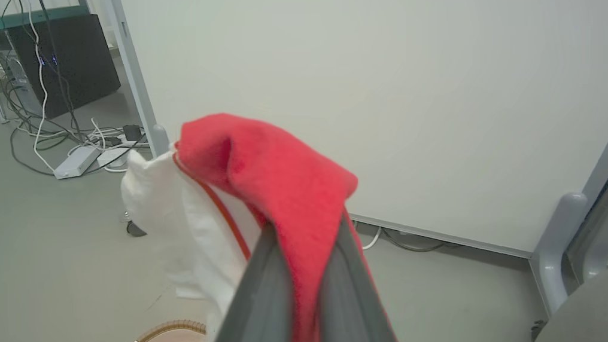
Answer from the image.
* **dist the spot at pixel (142, 260) to the spot at pixel (243, 76) (inches):** 20.0
* **3D dist the spot at pixel (482, 32) to the spot at pixel (561, 166) (inches):** 10.7
* **further back: the spot at pixel (434, 139) or the spot at pixel (537, 3):** spot at pixel (434, 139)
* **depth reading for the spot at pixel (561, 166) (inches):** 19.1
* **the spot at pixel (482, 32) range from camera (inches):** 16.8
* **3D distance between the spot at pixel (553, 128) and the spot at pixel (537, 3) (inches):** 7.8
* **distance camera to the spot at pixel (142, 260) (inches):** 28.3
* **distance from camera to the spot at pixel (243, 76) (inches):** 24.4
